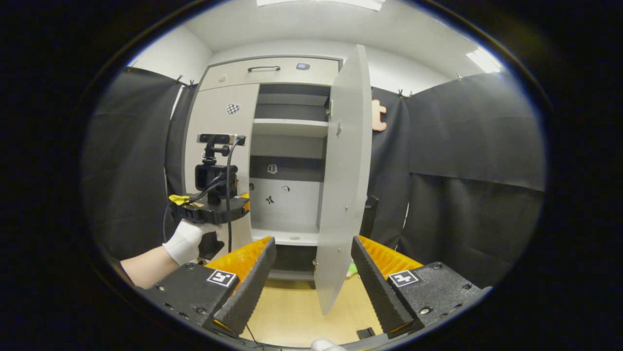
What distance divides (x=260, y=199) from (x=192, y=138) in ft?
1.72

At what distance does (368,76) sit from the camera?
17.9 centimetres

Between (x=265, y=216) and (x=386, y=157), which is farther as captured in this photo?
(x=386, y=157)

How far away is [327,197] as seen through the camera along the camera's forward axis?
0.42 m

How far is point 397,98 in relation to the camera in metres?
1.02

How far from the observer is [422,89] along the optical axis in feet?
3.32

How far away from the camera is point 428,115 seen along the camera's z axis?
32.85 inches

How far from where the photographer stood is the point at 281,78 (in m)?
0.41

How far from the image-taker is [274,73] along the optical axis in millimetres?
404

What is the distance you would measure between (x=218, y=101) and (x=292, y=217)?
0.73 meters

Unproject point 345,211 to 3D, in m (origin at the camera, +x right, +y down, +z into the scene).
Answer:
(0.057, 0.064, 0.261)

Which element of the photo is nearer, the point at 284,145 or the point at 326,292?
the point at 326,292

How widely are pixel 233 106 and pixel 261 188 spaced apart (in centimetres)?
52.5

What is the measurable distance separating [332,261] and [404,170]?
105.5 cm

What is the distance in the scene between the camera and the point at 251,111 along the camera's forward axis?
16.03 inches

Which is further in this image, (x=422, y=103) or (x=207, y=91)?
(x=422, y=103)

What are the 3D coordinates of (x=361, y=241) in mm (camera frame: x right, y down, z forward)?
(47, 68, 134)

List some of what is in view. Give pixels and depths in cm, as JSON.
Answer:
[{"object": "shoe cabinet", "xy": [291, 73], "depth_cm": 40.9}]
